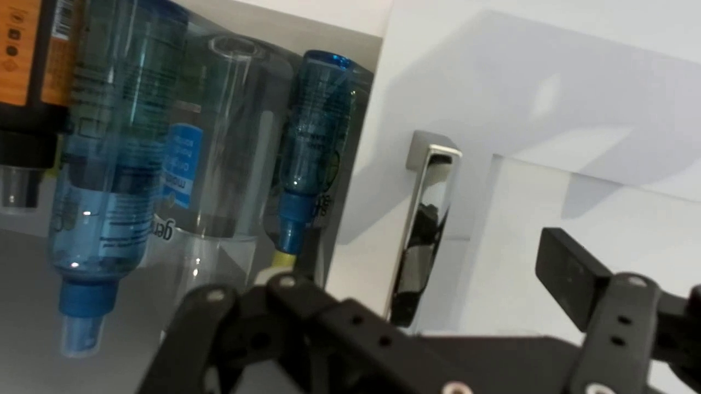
nearest to cam (the orange-labelled dark bottle @ (33, 54)|the shiny metal handle @ (424, 235)): The shiny metal handle
the larger blue bottle @ (109, 219) depth (from camera): 21.1 cm
the white cabinet door @ (608, 214) range from camera: 18.1 cm
distance camera to the surface at (196, 355): 8.6 cm
the surface at (30, 119)/the surface at (248, 245) farther from lens: The surface at (248, 245)
